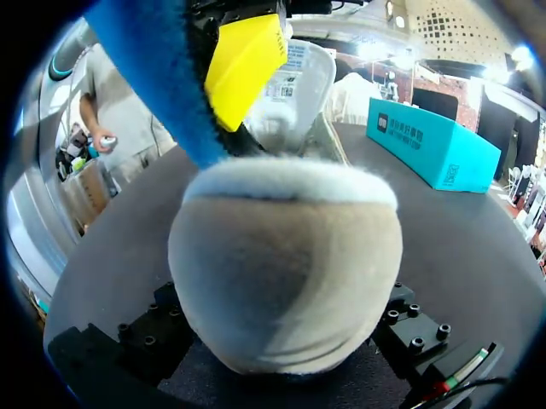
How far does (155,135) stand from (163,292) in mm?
884

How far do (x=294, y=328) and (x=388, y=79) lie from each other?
184.59 inches

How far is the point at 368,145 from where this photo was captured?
44.3cm

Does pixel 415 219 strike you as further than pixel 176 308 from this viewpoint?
Yes

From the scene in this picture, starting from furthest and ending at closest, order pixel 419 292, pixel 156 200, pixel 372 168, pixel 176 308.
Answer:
pixel 372 168 → pixel 156 200 → pixel 419 292 → pixel 176 308

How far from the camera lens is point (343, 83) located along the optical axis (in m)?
0.844

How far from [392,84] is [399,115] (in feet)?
13.589

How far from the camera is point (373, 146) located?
0.442m

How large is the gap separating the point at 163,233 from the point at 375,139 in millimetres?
572

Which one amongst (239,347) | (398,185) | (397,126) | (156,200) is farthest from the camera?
(397,126)

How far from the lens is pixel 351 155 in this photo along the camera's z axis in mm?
366

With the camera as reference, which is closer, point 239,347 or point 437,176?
point 239,347

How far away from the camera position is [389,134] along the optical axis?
39.4cm

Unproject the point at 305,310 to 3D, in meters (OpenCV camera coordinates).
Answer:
(0.005, 0.025, 0.039)

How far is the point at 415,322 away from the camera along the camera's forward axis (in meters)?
0.050

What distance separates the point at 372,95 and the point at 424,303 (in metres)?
1.138

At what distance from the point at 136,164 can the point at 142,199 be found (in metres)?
0.527

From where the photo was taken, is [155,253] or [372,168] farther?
[372,168]

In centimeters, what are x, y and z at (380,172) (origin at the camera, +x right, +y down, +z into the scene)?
(17.9, -7.0, 30.1)

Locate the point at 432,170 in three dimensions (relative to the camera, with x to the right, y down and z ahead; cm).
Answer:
(28.6, -7.5, 25.7)

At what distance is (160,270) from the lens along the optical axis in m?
0.138

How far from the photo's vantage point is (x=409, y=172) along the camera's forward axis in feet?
1.021

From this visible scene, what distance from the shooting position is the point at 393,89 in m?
2.789
